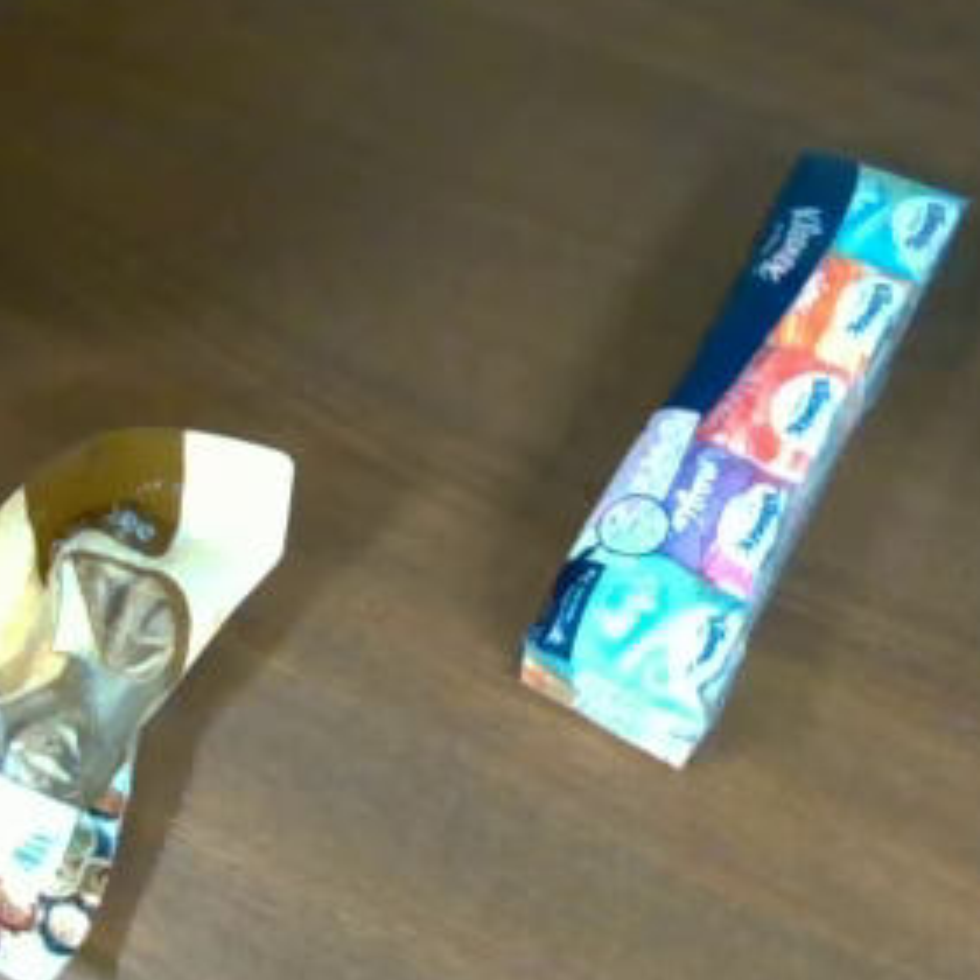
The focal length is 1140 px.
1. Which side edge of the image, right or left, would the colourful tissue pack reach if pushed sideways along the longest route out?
Left
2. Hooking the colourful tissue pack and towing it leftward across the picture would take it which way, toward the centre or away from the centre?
Toward the centre
